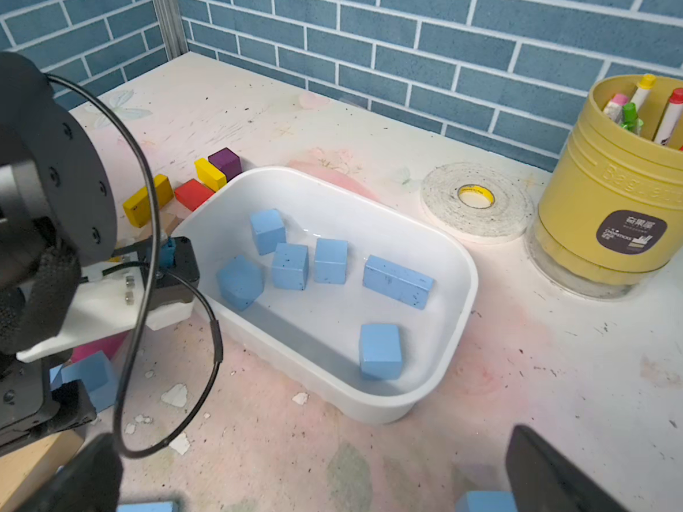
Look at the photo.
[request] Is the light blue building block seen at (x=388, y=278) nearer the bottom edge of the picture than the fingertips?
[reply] no
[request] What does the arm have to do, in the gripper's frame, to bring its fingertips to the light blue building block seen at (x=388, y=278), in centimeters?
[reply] right by 7.5cm; down by 11.6cm; forward by 24.0cm
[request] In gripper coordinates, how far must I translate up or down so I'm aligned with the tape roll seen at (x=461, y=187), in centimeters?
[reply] down by 9.0cm
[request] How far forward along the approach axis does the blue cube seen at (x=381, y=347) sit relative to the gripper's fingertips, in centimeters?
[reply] roughly 17.3cm
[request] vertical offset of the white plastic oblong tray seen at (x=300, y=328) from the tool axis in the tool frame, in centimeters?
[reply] down by 15.2cm
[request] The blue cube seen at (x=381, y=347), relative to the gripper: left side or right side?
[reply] right
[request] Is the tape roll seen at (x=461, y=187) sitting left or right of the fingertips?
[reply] right
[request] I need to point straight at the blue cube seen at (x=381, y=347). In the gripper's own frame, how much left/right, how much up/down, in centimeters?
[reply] right by 5.9cm; down by 13.2cm
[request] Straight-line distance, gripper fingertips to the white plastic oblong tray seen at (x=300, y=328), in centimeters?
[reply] roughly 26.4cm
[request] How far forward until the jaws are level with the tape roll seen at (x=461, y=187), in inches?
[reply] roughly 15.2in
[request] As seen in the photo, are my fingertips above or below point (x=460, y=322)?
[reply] below
